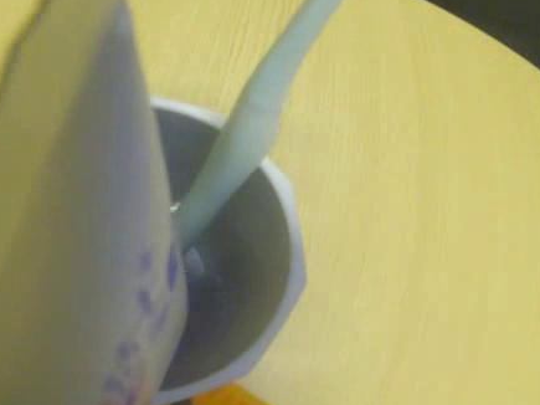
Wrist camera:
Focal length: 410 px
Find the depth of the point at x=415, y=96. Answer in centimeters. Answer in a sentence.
The camera is separated from the point at x=415, y=96 by 28.1 centimetres.

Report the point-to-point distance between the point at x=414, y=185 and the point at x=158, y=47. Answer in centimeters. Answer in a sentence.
The straight-line distance between the point at x=414, y=185 and the point at x=158, y=47 is 19.1 centimetres.

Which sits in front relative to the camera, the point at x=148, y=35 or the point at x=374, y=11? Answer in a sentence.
Of the point at x=148, y=35 and the point at x=374, y=11, nearest the camera position is the point at x=148, y=35.

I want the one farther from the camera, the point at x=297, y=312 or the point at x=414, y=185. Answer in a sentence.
Seen from the camera, of the point at x=297, y=312 and the point at x=414, y=185 the further one is the point at x=414, y=185.

